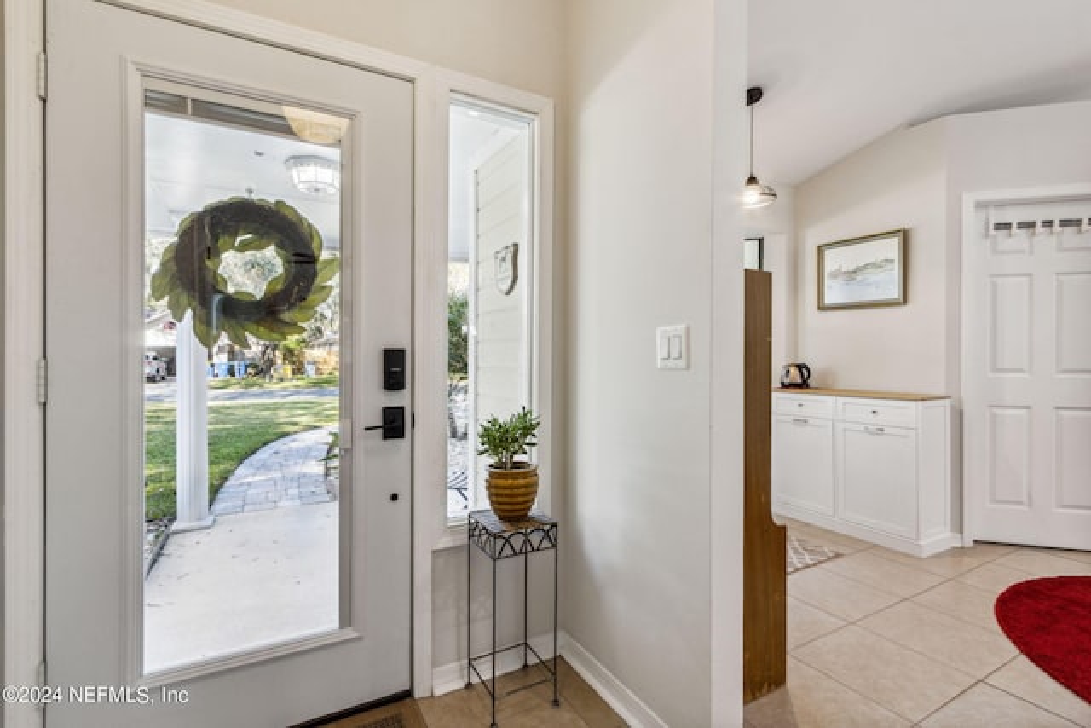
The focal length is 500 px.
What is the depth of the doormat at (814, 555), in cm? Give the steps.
Edges: (787, 570), (841, 553)
True span: about 34.6 cm
Span in pixels = sqrt((841 - 787)^2 + (570 - 553)^2) = 57 px
Distance from the camera = focal length * true span / span in pixels = 500 * 34.6 / 57 = 303.5 cm
